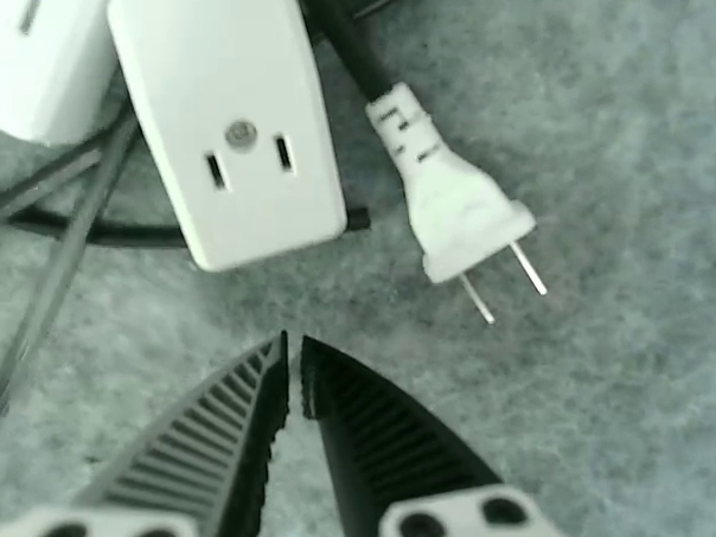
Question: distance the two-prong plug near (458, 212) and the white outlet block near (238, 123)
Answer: Around 4.6 cm

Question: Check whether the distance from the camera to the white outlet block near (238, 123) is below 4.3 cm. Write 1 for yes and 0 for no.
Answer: 0

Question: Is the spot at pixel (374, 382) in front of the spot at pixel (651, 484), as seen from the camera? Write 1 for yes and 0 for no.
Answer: 1

